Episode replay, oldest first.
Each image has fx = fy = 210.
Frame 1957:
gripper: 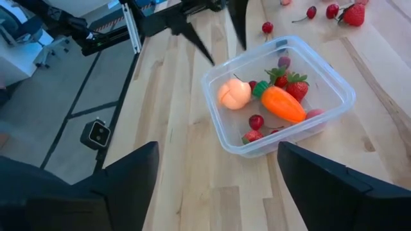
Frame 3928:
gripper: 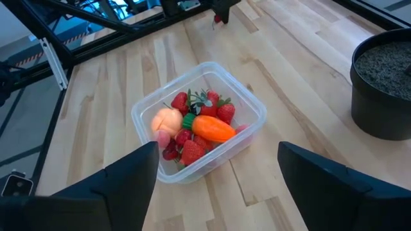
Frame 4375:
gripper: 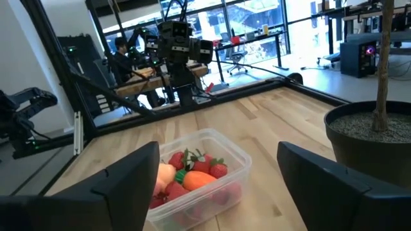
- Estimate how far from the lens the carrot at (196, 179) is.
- Maybe 0.326 meters.
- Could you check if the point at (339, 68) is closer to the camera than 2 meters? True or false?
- false
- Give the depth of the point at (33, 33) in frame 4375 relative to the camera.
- The depth is 3.271 meters.
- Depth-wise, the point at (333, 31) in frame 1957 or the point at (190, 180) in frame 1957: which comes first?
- The nearer one is the point at (190, 180) in frame 1957.
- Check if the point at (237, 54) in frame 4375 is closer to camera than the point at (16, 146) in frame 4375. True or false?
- false
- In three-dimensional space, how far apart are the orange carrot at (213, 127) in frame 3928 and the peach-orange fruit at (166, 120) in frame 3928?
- approx 0.080 meters
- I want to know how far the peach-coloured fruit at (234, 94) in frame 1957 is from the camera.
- Somewhere near 0.337 meters.
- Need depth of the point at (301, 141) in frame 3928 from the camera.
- It's about 0.303 meters away.
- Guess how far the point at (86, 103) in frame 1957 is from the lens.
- I'd say 2.348 meters.
